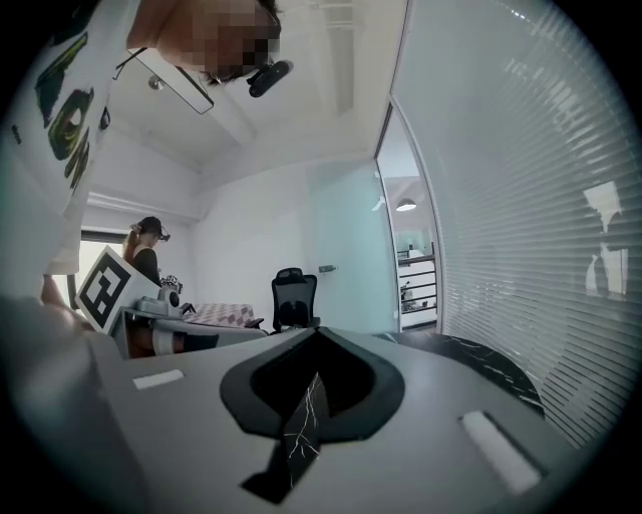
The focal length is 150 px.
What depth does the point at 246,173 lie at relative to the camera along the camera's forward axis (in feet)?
6.851

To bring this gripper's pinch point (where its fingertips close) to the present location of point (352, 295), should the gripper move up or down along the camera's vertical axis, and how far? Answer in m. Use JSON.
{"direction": "down", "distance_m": 0.439}

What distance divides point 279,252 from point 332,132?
1.965 metres

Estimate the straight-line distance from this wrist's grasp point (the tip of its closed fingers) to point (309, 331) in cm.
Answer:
0.6

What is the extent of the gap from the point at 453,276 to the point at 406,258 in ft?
4.865

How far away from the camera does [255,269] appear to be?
6.382 ft

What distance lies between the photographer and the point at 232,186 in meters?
2.118

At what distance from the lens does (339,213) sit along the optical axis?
1844 millimetres

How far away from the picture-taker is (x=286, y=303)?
61.18 inches

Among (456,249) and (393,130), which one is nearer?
(456,249)

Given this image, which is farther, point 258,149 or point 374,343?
point 258,149

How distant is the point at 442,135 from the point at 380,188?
1.279 meters

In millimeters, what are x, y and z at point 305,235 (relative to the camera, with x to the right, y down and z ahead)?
(-191, -237, 1880)

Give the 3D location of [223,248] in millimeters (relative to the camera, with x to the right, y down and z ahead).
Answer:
(-1462, -89, 2050)

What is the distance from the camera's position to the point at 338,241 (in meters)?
1.822

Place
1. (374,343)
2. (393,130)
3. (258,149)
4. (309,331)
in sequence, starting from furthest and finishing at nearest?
(258,149)
(393,130)
(309,331)
(374,343)

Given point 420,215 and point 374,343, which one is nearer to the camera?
point 374,343

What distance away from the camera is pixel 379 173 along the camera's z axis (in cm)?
180.8

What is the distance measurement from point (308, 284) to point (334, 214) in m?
0.915

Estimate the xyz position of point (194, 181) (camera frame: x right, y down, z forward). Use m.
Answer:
(-2.354, -1.361, 2.175)

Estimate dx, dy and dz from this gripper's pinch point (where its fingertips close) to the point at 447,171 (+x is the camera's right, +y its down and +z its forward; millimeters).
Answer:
(683, -496, 500)

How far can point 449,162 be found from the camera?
56.9 centimetres

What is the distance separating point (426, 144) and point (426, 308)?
2.156 metres

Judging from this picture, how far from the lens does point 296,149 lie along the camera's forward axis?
1.991 meters

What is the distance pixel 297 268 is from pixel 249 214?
115.0 cm

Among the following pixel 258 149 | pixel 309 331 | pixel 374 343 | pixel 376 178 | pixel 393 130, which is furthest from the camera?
pixel 258 149

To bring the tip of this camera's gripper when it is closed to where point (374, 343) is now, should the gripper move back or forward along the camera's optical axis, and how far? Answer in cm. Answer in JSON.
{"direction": "back", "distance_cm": 2.7}
